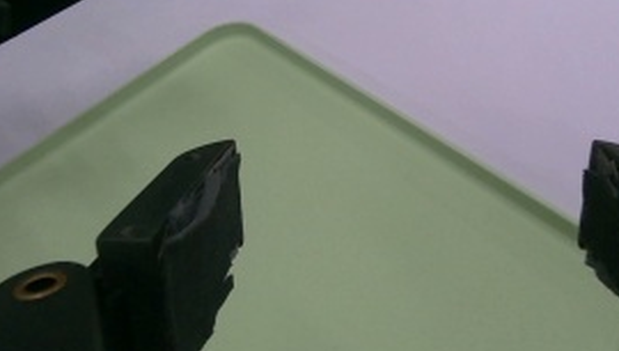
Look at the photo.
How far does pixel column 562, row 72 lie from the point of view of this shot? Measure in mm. 316 mm, roughly.
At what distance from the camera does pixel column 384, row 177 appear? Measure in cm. The camera is 30.3 cm from pixel column 384, row 177.
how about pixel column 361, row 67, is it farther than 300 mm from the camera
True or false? true
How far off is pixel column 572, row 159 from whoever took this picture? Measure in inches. Roughly 10.9 in.
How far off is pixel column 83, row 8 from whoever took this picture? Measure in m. Its depth is about 0.528 m.
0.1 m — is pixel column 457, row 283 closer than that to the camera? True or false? false
